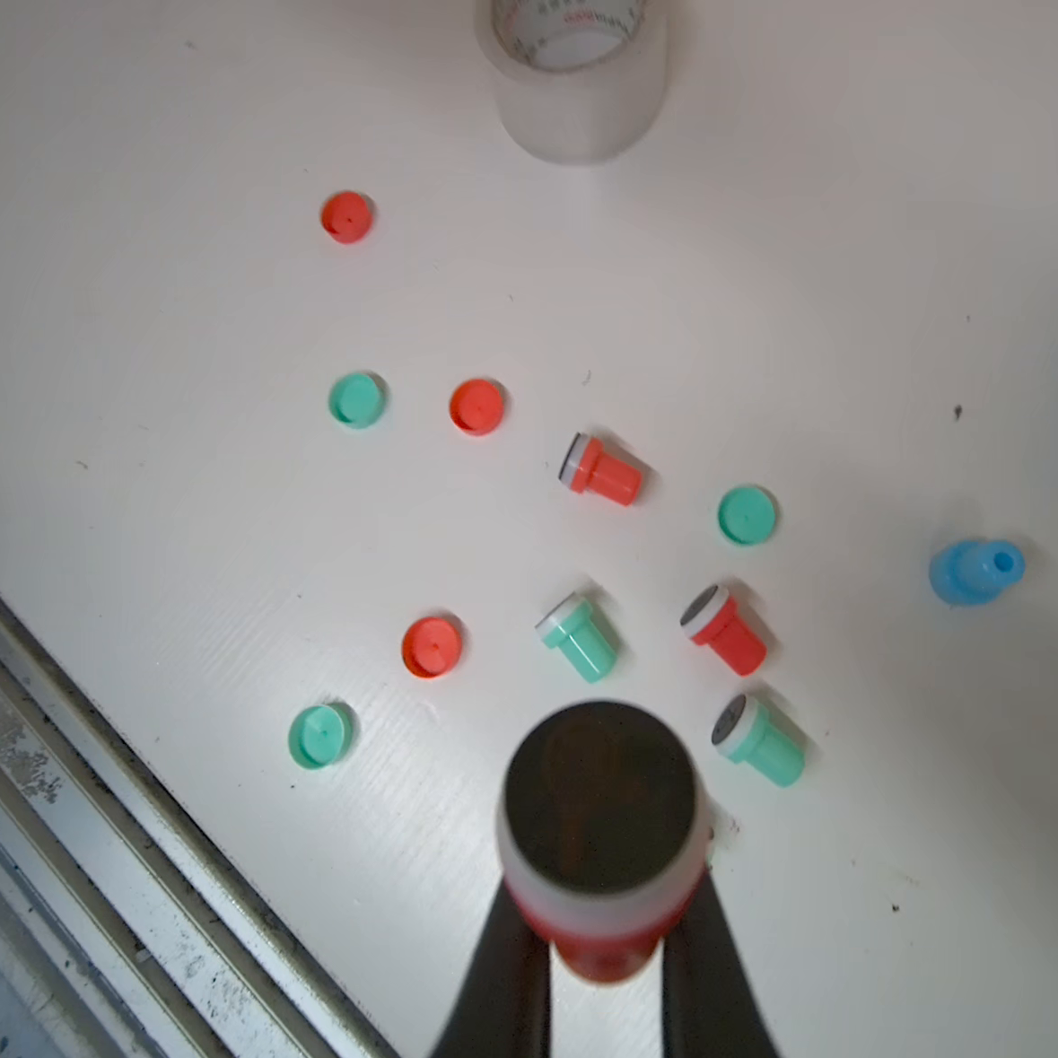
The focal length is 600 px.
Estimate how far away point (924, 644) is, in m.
0.27
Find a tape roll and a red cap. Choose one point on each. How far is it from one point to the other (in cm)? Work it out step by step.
Tape roll: pixel (569, 114), depth ≈ 31.7 cm
Red cap: pixel (348, 214), depth ≈ 34.2 cm
Difference across the image ≈ 13.2 cm
Depth difference = 34.2 - 31.7 = 2.5 cm
Distance = √(difference across the image² + depth difference²) = √(13.2² + 2.5²) = 13.4 cm
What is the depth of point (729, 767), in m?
0.27
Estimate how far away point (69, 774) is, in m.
0.29
